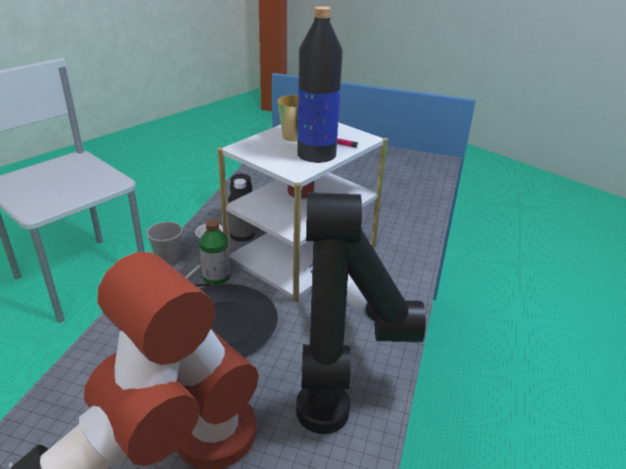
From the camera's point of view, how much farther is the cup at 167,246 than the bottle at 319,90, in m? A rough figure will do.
Approx. 0.2 m
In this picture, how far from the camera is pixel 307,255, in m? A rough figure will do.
Approx. 1.4 m
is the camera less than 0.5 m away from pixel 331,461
No
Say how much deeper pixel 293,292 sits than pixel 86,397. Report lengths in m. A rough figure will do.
Approx. 0.5 m
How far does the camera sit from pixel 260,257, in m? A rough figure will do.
Approx. 1.4 m
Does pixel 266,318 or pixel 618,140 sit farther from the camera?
Pixel 618,140
